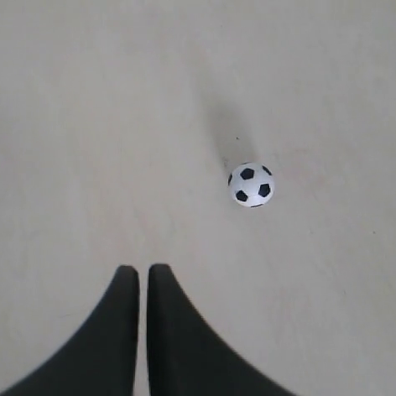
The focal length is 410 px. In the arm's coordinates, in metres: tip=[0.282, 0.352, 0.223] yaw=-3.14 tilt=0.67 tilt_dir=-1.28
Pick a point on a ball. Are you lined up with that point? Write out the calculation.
Ball: pixel (252, 185)
Where the gripper would land if lowered straight down: (199, 299)
Offset right in the image ≈ 0.043 m
Offset up in the image ≈ 0.083 m
Image right, in the arm's axes = (cos(yaw), sin(yaw)) = (cos(-3.14), sin(-3.14)) = (-1.000, -0.002)
Image up, in the arm's axes = (-sin(yaw), cos(yaw)) = (0.002, -1.000)
Move = offset right · image right + offset up · image up = 0.043 · (-1.000, -0.002) + 0.083 · (0.002, -1.000) = (-0.043, -0.083) m
New position = tip + move = (0.282, 0.352) + (-0.043, -0.083) = (0.239, 0.269) m
Length of the move = √((-0.043)² + (-0.083)²) = 0.093 m
Lined up (within 0.02 m)? 0.093 ≥ 0.02, so no
